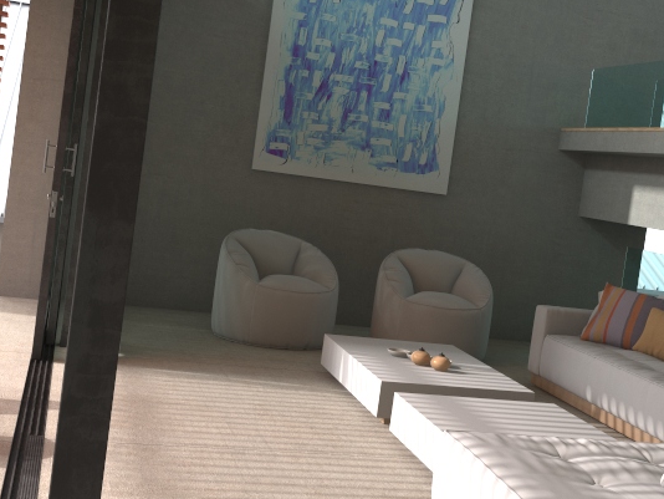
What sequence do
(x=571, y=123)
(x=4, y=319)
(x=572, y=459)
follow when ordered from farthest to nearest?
1. (x=571, y=123)
2. (x=4, y=319)
3. (x=572, y=459)

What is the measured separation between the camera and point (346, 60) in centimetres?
928

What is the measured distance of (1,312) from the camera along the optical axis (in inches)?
321

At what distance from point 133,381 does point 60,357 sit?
656mm

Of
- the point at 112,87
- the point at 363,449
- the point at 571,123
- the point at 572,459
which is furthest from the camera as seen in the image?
the point at 571,123

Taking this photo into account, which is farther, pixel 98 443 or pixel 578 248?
pixel 578 248

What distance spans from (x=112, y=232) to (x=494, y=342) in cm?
720

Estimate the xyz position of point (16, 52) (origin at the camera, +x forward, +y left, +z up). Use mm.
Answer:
(15395, 4280, 2687)

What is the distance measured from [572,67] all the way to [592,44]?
29 cm

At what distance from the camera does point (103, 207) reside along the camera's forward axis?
2722 millimetres

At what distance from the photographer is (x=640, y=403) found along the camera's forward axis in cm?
614

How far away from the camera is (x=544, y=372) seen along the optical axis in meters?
7.46

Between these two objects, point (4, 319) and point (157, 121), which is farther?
point (157, 121)

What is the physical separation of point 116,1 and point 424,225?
707 cm

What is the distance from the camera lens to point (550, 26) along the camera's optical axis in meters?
9.68

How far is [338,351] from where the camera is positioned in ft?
22.5

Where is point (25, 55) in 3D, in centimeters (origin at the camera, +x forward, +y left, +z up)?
(877, 237, 151)

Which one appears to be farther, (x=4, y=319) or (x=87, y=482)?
(x=4, y=319)

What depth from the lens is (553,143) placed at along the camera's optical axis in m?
9.80

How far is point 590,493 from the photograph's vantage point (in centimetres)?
360

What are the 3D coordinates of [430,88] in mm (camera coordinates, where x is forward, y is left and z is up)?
(9469, -858, 1392)

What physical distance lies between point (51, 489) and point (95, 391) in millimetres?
260

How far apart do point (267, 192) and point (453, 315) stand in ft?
6.89
